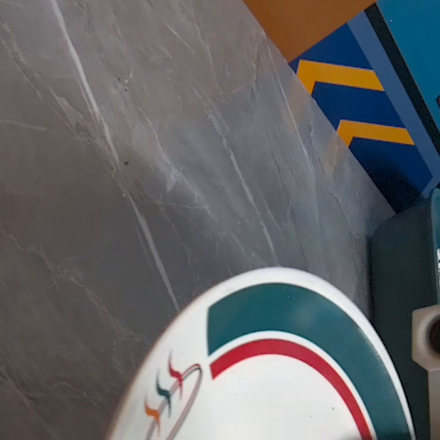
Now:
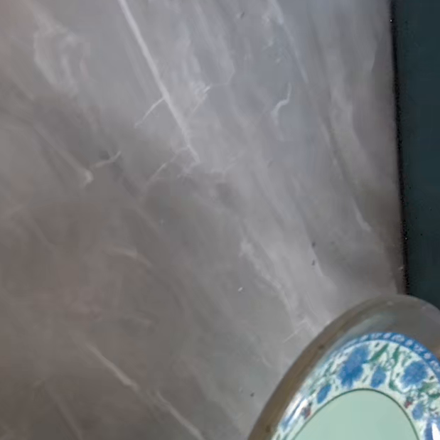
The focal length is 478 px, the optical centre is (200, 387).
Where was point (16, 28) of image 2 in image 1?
[102, 340]
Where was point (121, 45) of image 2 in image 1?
hidden
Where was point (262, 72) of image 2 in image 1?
hidden
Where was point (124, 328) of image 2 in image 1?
out of view
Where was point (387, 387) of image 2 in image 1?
out of view
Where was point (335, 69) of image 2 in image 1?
hidden
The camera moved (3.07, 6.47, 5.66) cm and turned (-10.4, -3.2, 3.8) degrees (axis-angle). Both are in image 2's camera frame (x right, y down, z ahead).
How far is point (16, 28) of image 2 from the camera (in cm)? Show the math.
Match in image 1: (102, 340)
Lens distortion: small, but non-square pixels can throw off triangulation
Estimated depth ≈ 18.3 cm
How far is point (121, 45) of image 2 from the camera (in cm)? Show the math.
Match in image 1: hidden, so can't triangulate
Estimated depth ≈ 21.7 cm
